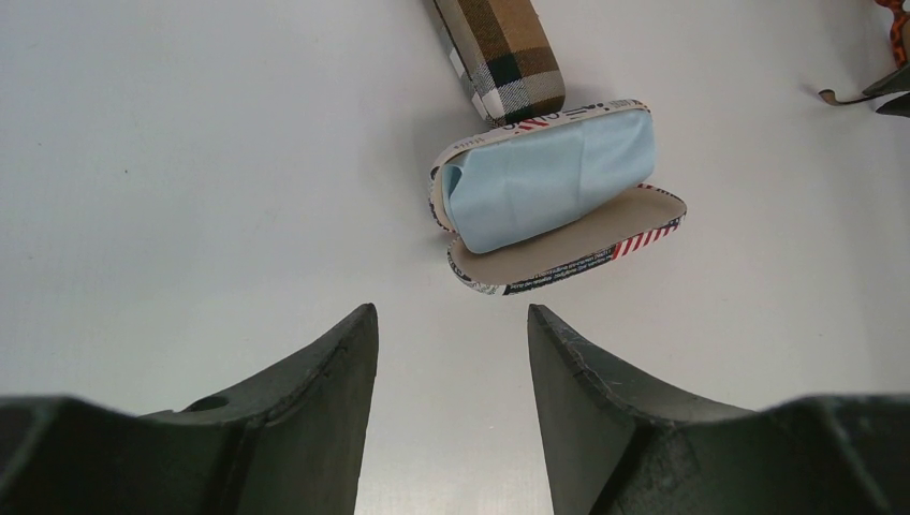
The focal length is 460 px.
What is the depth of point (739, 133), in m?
0.38
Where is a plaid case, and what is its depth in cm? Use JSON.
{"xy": [490, 31], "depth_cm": 28.0}
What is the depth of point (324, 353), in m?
0.10
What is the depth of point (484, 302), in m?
0.29
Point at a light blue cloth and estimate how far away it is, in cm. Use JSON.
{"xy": [526, 182], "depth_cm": 28.5}
